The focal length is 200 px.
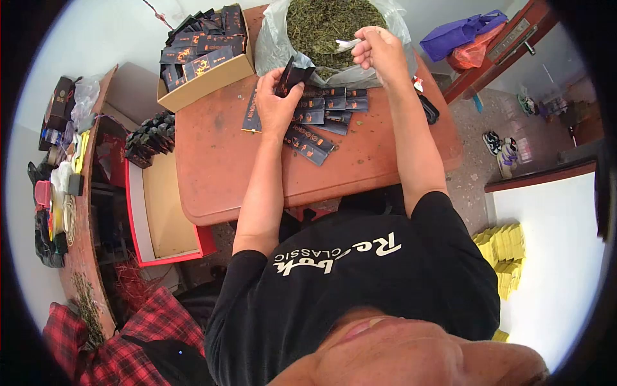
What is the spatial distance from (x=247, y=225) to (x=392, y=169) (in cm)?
33.0

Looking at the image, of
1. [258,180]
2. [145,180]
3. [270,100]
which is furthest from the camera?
[145,180]

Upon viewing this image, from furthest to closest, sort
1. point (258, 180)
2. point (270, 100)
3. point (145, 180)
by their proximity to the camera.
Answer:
point (145, 180), point (258, 180), point (270, 100)

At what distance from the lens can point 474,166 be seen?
123.1cm

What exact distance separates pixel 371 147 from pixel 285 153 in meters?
0.19

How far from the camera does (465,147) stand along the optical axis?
124.2cm

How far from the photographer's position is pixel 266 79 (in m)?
0.32

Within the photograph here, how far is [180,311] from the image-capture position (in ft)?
1.58

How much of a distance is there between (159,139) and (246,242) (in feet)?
1.78

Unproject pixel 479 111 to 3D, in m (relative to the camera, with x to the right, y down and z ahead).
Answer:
(1.744, -0.824, 1.323)

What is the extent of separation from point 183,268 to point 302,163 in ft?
3.96

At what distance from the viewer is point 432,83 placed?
436 millimetres

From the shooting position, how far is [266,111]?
33.0 centimetres

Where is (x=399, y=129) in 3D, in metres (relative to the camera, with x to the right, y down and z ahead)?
(0.158, -0.109, 0.309)

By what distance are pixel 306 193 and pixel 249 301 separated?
26.1cm

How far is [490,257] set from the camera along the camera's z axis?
92.5 centimetres

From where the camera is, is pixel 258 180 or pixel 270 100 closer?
pixel 270 100

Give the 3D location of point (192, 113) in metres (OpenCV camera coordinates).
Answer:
(-0.325, -0.217, 0.447)

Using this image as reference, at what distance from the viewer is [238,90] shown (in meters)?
0.44

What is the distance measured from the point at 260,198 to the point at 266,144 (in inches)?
3.88

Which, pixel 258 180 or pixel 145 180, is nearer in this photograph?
pixel 258 180

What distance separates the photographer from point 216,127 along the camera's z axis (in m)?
0.43
